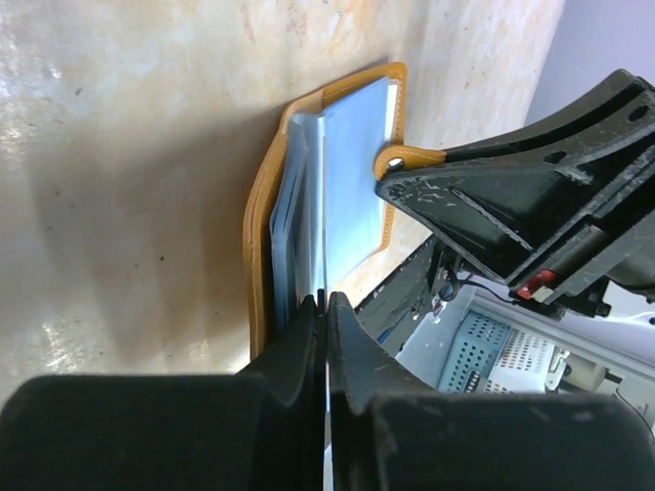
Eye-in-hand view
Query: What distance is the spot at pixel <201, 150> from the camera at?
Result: Looking through the camera, the spot at pixel <201, 150> is about 126 millimeters away.
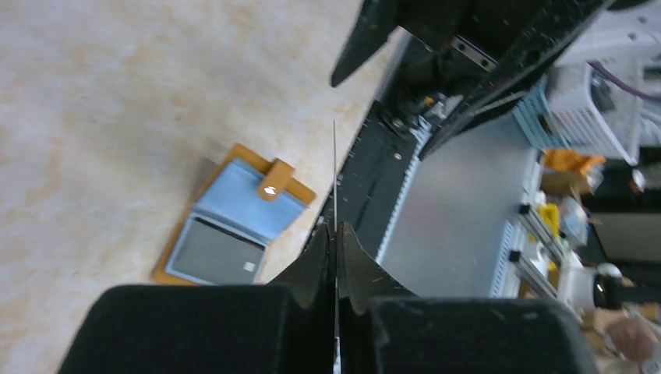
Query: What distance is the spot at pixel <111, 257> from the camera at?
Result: Looking through the camera, the spot at pixel <111, 257> is about 288 millimeters away.
